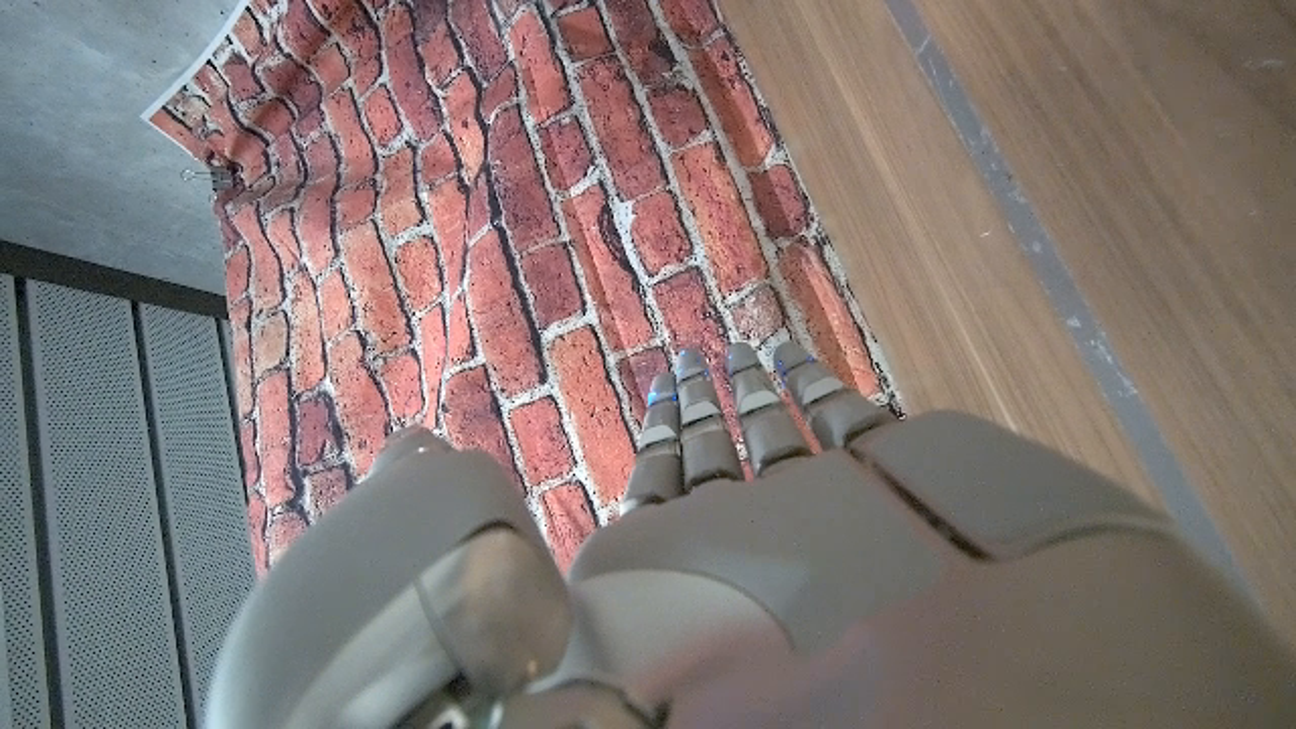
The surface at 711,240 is 5 inches above the work surface.
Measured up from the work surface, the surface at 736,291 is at 5 inches.
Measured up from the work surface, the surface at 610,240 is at 9 inches.
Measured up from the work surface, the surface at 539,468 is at 15 inches.
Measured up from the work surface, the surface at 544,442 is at 15 inches.
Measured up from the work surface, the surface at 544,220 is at 11 inches.
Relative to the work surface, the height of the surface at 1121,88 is 0 inches.
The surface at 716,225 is 4 inches above the work surface.
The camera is 6 inches above the work surface.
